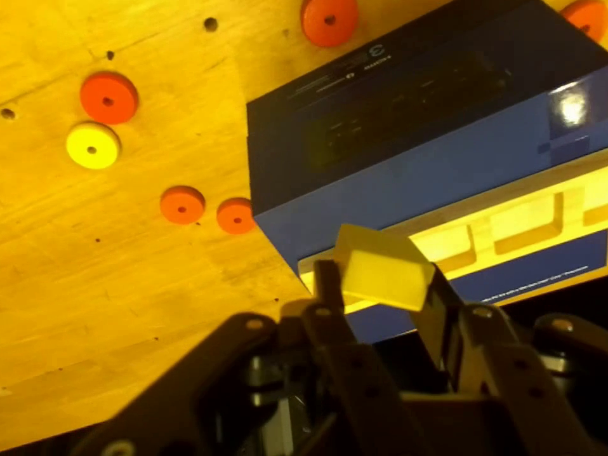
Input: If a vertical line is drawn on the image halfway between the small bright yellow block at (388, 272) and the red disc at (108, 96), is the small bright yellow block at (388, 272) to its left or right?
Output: Right.
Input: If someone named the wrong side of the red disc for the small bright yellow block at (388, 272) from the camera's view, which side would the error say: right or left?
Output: Left.
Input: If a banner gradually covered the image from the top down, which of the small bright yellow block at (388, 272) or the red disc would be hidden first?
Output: The red disc.
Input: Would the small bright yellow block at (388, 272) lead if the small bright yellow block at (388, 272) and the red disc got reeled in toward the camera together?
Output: Yes.
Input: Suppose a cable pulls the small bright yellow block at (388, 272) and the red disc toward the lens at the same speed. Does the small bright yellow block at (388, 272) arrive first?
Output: Yes.
